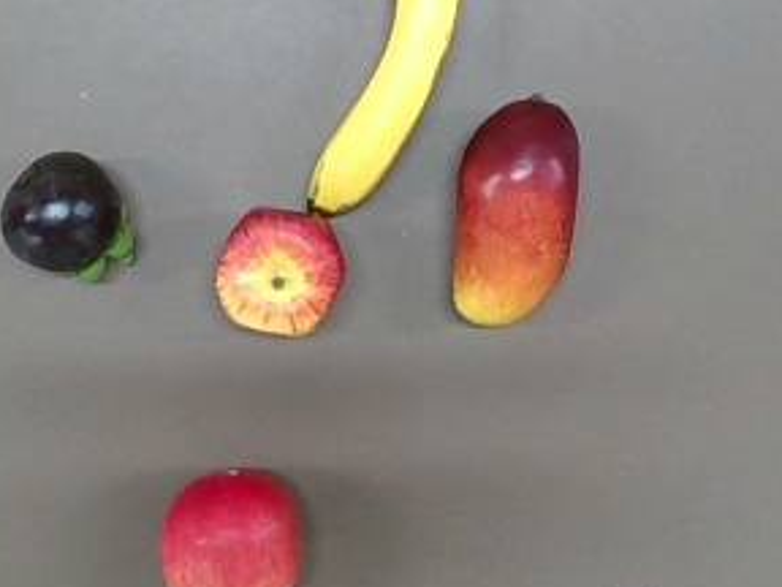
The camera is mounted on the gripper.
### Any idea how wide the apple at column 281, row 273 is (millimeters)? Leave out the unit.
64

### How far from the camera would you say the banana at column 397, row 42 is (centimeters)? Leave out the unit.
55

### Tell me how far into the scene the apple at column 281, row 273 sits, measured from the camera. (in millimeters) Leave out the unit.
530

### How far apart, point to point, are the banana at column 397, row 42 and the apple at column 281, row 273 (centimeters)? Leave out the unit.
13

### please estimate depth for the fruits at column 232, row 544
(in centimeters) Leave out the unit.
54

